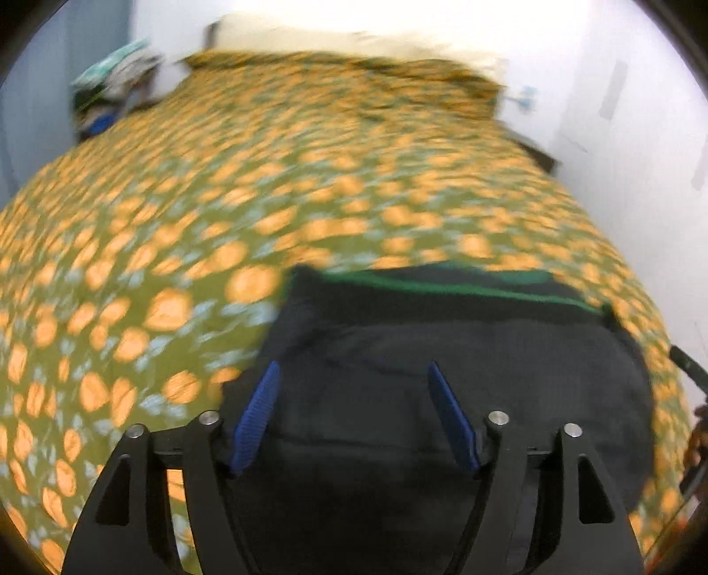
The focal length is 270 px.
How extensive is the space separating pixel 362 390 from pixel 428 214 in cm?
31.7

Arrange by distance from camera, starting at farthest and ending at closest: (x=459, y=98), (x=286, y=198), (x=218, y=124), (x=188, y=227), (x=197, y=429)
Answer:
(x=459, y=98)
(x=218, y=124)
(x=286, y=198)
(x=188, y=227)
(x=197, y=429)

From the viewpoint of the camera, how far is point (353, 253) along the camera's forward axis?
31.4cm

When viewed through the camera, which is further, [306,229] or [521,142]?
[521,142]

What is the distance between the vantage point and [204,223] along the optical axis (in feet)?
1.009

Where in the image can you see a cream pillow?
(345, 37)

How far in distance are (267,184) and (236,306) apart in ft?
0.784

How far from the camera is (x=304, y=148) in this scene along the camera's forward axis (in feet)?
1.682

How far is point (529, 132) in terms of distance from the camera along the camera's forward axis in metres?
1.360

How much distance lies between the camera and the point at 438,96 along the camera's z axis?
39.68 inches

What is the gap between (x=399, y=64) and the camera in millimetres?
960

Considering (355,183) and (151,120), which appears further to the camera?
(151,120)

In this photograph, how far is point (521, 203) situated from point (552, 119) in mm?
1629

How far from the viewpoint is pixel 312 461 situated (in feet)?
0.425

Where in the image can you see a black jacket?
(465, 354)

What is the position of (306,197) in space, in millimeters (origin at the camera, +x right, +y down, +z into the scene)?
(-65, -140, 375)

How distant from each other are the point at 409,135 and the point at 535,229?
478 millimetres

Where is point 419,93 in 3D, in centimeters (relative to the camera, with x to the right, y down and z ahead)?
(31.7, -93.4, 99.5)

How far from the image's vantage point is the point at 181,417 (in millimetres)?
167
